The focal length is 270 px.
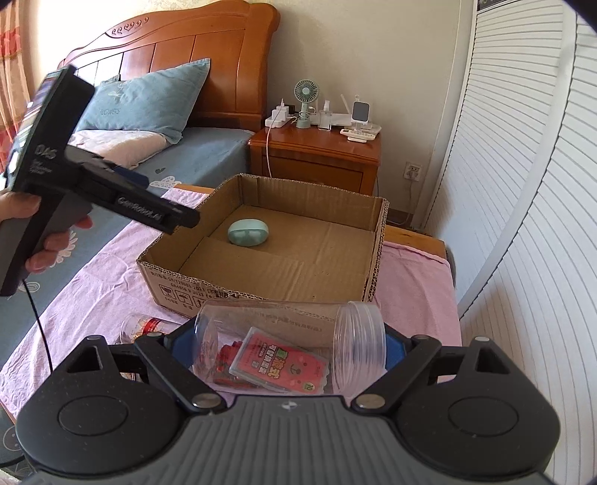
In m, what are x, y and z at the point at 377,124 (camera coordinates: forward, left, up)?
(1.145, -0.413, 0.617)

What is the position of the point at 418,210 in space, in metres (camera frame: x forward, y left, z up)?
(1.329, -0.683, 0.240)

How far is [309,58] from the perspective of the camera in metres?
1.017

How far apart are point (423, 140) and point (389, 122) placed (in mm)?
182

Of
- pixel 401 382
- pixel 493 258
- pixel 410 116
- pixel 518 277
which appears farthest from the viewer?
pixel 410 116

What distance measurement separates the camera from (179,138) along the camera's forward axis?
0.957 meters

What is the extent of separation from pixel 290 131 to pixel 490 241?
2.688ft

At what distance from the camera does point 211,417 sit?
5.0 centimetres

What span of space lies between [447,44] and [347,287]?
1.215 m

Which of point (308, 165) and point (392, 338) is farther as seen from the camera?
point (308, 165)

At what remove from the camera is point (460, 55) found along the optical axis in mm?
773

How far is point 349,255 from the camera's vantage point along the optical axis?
39.1 cm

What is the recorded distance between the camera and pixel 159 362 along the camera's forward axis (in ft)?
0.230

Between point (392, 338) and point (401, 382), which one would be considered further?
point (392, 338)

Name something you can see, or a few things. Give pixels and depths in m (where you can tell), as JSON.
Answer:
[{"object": "blue pillow", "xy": [149, 100], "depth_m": 0.899}, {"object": "pink cloth", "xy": [93, 298], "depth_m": 0.332}, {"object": "red card pack", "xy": [283, 367], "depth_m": 0.102}, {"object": "red label", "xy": [150, 324], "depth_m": 0.259}, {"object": "wooden nightstand", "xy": [317, 157], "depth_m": 0.926}, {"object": "clear plastic jar", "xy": [291, 335]}]

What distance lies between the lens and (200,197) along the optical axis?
20.65 inches

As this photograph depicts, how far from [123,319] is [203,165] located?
0.653 meters

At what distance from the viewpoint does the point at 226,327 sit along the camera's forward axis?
0.108 metres
